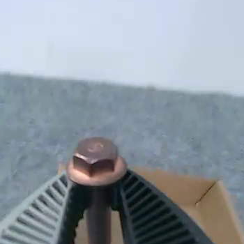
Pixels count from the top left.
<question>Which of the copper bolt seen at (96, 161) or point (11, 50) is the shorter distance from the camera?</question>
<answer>The copper bolt seen at (96, 161).</answer>
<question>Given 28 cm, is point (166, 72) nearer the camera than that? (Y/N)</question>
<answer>N.</answer>
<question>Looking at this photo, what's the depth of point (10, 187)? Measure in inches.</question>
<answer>~10.4 in.</answer>
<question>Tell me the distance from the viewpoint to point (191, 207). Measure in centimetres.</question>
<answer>~29.7 cm.</answer>
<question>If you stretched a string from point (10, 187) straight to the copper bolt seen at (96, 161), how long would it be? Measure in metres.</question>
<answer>~0.191 m.</answer>
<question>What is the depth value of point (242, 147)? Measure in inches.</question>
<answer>~15.0 in.</answer>
